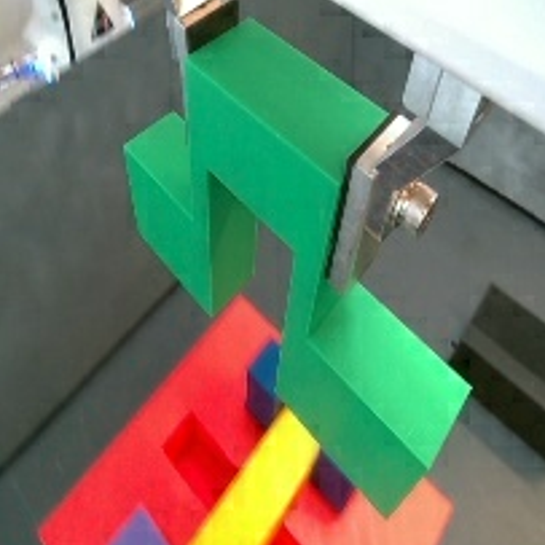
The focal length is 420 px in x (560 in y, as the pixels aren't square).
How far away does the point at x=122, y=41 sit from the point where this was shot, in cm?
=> 44.2 cm.
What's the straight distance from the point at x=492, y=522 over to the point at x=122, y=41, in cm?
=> 50.7 cm.
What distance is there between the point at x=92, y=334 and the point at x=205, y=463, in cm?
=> 15.8 cm.
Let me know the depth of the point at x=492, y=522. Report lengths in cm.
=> 38.5 cm.
